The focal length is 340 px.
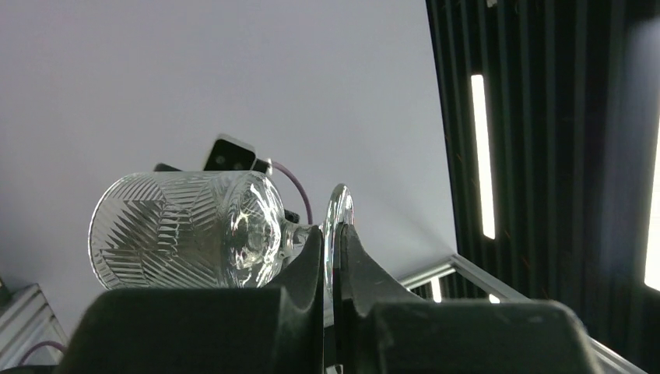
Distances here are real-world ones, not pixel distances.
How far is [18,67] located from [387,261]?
852mm

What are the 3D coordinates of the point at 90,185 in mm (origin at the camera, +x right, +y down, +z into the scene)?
(-470, -4, 639)

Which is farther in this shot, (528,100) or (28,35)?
(528,100)

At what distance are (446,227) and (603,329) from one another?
1.559 m

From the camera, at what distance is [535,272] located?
205.9 cm

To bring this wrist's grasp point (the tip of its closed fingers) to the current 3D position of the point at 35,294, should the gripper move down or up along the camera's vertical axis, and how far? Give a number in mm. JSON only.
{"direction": "down", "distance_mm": 186}

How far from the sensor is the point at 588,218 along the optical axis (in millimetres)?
1703

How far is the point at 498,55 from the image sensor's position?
2005 millimetres

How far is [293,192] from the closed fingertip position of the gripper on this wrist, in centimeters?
62.2

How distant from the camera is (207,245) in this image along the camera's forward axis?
147mm

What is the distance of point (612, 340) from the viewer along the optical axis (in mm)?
1755

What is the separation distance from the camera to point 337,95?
749 mm

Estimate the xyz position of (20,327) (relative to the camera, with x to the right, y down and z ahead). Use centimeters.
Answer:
(-54.5, 24.3, 57.7)

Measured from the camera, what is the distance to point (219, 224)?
14.8 cm

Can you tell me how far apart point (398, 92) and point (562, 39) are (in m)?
1.307

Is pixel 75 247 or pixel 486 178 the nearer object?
pixel 75 247

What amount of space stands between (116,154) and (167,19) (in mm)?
274

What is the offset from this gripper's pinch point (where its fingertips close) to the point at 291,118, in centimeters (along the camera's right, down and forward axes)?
(-9.6, -16.8, 58.1)

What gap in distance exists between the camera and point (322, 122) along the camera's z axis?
2.473 ft

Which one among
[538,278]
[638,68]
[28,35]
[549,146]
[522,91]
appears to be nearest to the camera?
[28,35]

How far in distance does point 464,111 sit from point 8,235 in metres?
2.391

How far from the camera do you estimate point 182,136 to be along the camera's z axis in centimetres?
67.2

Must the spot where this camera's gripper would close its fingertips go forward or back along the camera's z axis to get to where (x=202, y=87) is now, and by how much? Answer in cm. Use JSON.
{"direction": "forward", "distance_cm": 51.4}

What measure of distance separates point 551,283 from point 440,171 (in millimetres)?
1632

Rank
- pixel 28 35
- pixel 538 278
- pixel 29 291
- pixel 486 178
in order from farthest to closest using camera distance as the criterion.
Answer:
pixel 486 178
pixel 538 278
pixel 29 291
pixel 28 35

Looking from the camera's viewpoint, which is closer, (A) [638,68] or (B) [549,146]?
(A) [638,68]

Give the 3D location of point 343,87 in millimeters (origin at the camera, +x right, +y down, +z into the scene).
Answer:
(18, -221, 750)
